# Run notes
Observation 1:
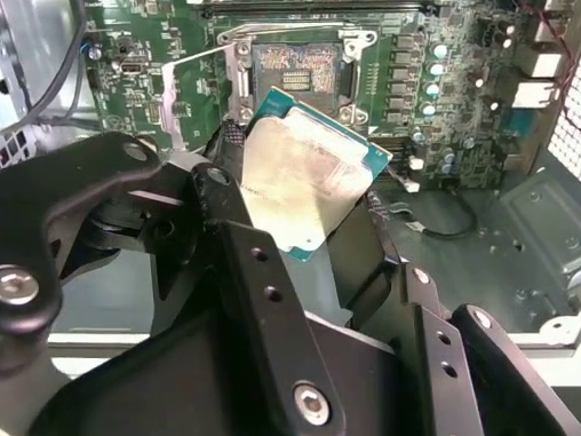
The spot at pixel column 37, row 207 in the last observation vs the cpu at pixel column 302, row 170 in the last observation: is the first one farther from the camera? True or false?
false

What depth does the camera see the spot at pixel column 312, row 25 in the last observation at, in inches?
roughly 11.2 inches

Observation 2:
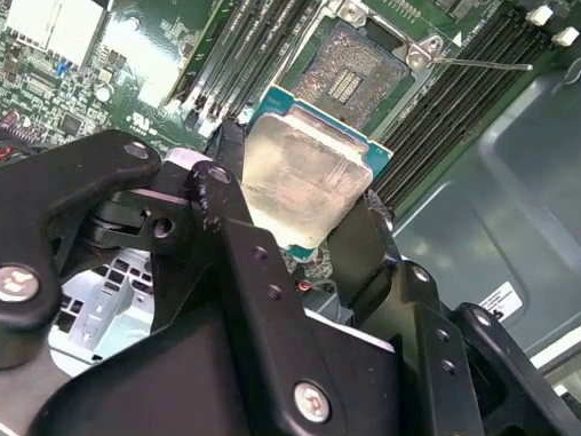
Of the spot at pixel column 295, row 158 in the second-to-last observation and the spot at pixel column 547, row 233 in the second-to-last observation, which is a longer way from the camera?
the spot at pixel column 547, row 233 in the second-to-last observation

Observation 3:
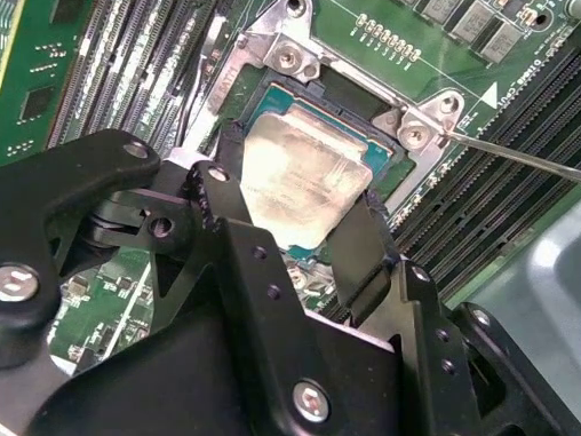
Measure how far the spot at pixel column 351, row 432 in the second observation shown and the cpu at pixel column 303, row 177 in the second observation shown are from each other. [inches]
roughly 3.5 inches

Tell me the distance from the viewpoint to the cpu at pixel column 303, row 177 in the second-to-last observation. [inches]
roughly 5.7 inches

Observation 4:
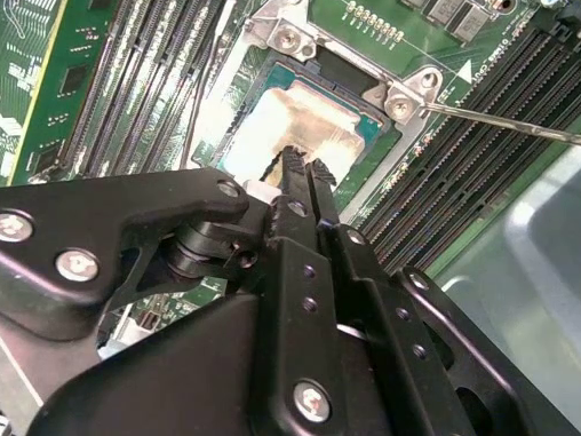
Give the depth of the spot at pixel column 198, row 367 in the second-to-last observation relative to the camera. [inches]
roughly 2.6 inches

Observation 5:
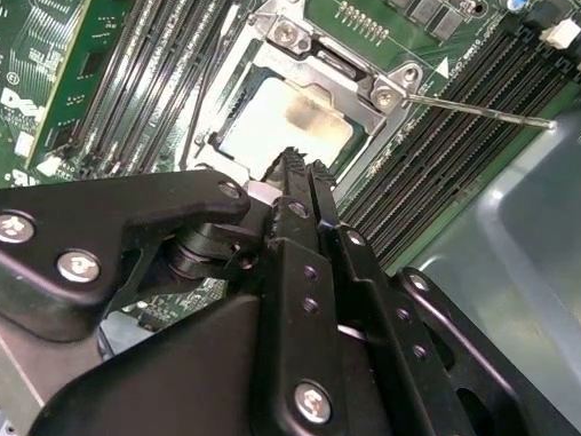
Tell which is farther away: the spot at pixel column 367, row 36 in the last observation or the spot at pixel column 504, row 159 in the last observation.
the spot at pixel column 504, row 159 in the last observation

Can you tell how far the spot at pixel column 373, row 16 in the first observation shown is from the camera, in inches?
roughly 11.2 inches

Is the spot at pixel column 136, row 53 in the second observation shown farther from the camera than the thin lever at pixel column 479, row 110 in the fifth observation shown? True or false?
true

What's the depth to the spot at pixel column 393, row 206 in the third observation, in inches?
roughly 6.4 inches

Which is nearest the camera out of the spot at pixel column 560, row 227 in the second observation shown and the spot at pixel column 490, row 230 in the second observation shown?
the spot at pixel column 560, row 227 in the second observation shown

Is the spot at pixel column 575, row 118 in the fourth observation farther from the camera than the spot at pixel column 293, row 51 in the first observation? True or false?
false

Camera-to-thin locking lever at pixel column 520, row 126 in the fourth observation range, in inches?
roughly 4.7 inches

